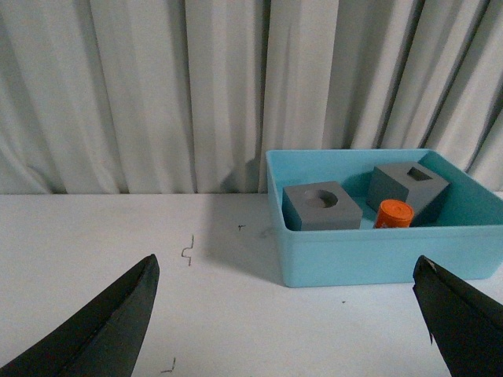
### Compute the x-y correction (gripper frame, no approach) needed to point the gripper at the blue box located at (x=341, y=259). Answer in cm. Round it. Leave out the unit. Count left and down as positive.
[-11, 20]

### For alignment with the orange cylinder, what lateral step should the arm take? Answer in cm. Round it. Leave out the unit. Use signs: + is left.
-20

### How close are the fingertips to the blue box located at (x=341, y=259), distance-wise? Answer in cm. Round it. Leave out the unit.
32

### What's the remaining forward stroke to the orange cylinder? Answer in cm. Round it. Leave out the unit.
30

